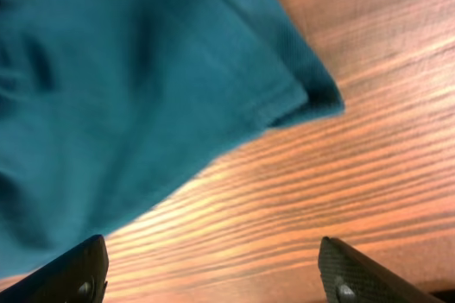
Robot, how far are your fingertips from the dark garment located at <111, 85>? Report lengths in centimeters.

approx. 10.2 cm

